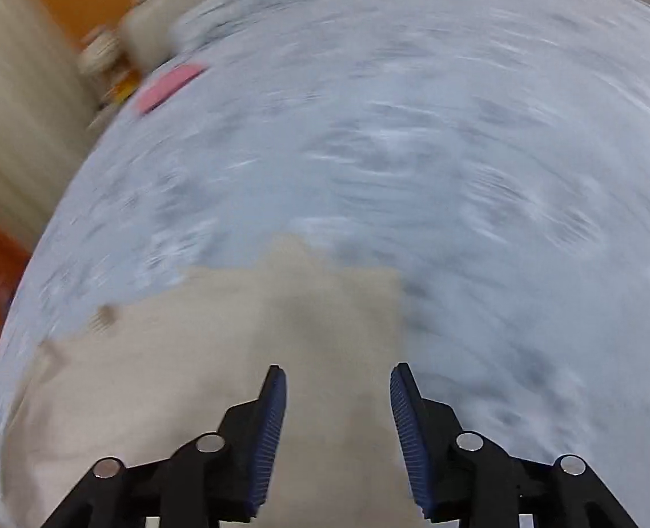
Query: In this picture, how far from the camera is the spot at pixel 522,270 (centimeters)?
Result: 20.7 centimeters.
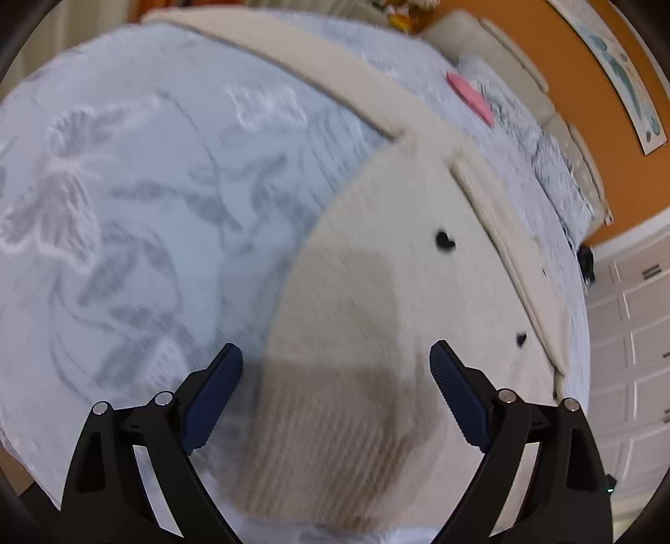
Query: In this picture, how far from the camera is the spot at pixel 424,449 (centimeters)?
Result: 12.1 centimeters.
